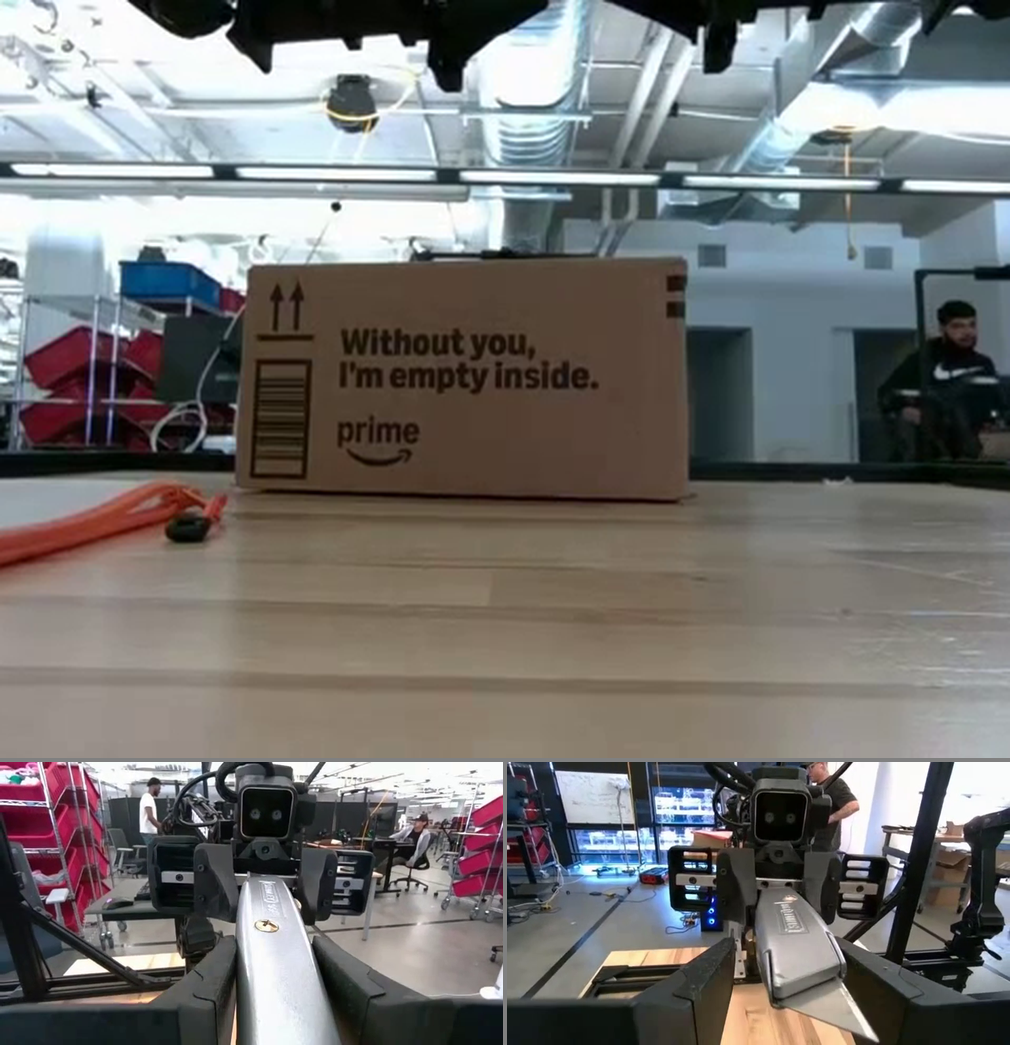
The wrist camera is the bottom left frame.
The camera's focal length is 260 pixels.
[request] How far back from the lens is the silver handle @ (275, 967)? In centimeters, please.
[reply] Roughly 8.5 centimeters.
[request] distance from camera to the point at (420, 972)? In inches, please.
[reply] It's 87.7 inches away.
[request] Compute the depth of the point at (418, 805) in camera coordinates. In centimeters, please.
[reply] Close to 455.0 centimeters.
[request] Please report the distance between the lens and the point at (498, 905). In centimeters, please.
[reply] Maybe 333.2 centimeters.
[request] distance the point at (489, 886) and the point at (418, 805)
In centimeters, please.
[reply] Straight line: 208.9 centimeters.
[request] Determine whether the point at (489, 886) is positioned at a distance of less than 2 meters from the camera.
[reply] no
